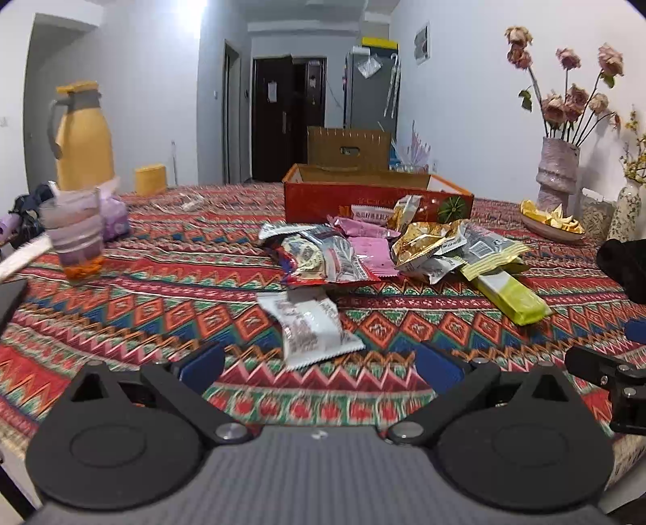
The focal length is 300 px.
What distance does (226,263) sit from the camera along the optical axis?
35.6 centimetres

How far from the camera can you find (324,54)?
3966mm

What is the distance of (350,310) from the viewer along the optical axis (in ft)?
0.91

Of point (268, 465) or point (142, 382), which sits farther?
point (142, 382)

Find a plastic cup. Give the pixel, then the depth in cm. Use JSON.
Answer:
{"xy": [75, 238], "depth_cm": 27.1}

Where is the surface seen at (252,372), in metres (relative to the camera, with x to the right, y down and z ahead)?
(-0.048, 0.073, 0.203)

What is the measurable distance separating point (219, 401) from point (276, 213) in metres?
0.42

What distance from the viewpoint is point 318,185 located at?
0.47m

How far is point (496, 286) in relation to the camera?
0.29m

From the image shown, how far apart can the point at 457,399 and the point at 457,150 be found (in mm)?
1882

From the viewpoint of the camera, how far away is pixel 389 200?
47.9 cm

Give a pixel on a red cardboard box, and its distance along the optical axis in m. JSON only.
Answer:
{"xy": [376, 194], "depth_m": 0.475}

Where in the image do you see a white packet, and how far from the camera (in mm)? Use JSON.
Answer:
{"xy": [309, 329], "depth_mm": 225}

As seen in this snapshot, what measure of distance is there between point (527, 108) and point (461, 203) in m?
0.50

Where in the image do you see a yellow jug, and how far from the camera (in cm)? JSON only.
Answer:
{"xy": [83, 139], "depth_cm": 41.9}

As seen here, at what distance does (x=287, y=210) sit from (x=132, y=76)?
313.7 cm

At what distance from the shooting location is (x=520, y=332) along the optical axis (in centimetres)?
24.3

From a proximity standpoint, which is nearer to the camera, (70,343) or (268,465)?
(268,465)

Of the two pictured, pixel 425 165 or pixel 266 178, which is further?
pixel 266 178

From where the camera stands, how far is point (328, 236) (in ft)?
1.04

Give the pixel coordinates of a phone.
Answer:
(10, 295)

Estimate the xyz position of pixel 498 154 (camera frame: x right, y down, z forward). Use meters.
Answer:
(0.833, -0.535, 1.166)
